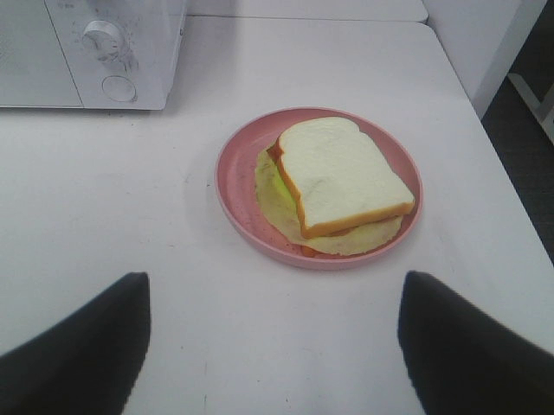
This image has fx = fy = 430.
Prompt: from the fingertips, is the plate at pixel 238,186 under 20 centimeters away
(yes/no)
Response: no

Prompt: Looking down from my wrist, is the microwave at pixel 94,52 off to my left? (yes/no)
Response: yes

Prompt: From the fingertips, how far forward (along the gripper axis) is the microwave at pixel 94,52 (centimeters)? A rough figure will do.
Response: Moving straight along its axis, the tool tip reaches the level of the microwave at pixel 94,52 after 35 centimeters.

